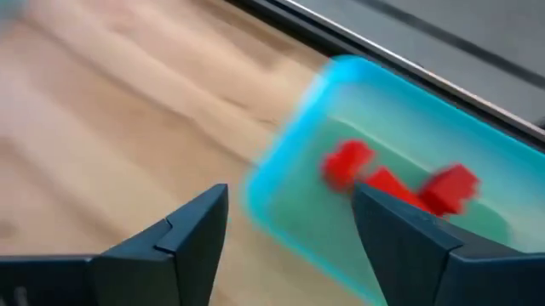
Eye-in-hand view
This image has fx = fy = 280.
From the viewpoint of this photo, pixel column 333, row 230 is 205 mm away.
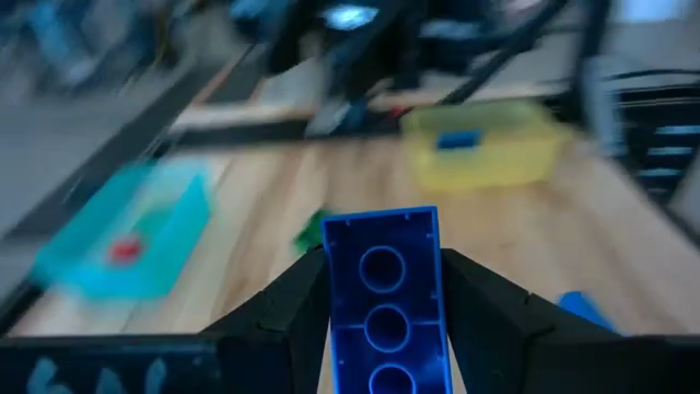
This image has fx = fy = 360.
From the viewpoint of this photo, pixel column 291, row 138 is 625 mm away.
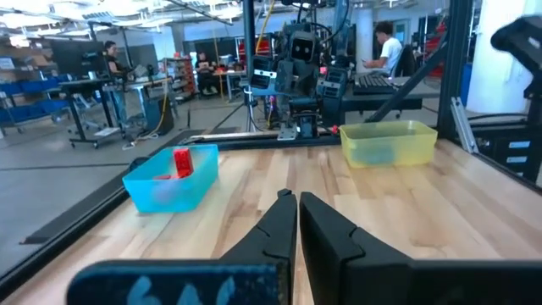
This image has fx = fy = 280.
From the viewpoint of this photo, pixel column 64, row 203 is 2022 mm away.
